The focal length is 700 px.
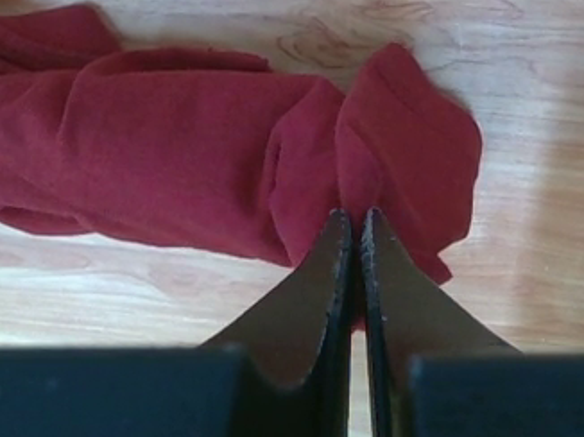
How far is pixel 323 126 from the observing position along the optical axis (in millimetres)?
209

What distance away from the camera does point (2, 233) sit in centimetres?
28.3

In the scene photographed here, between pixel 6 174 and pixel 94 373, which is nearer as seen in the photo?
pixel 94 373

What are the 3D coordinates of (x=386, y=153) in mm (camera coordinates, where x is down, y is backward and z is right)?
(-17, -178, 25)

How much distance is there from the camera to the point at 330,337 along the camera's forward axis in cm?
8.5

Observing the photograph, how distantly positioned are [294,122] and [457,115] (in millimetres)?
57

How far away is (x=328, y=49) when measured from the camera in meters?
0.23

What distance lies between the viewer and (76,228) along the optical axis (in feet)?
0.84

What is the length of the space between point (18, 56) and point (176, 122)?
0.214ft

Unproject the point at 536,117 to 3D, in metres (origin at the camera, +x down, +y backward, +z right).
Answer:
(-0.035, -0.233, 0.085)

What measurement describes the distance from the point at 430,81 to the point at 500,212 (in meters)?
0.06

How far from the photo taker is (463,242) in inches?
10.14

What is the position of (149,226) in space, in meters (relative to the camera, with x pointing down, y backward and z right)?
(0.002, -0.236, -0.046)

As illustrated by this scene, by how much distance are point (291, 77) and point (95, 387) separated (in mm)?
193

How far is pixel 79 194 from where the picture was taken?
0.23m

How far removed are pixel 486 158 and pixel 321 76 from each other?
6.9cm

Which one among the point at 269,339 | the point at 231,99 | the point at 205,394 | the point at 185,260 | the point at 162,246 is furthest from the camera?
the point at 185,260

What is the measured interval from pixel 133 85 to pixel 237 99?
0.110 ft

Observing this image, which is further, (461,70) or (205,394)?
(461,70)

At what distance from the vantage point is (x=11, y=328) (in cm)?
30.1

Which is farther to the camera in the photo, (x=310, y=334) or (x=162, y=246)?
(x=162, y=246)

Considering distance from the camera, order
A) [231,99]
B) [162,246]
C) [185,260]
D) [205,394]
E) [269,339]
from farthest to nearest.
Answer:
1. [185,260]
2. [162,246]
3. [231,99]
4. [269,339]
5. [205,394]

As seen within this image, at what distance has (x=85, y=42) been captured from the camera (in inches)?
9.52
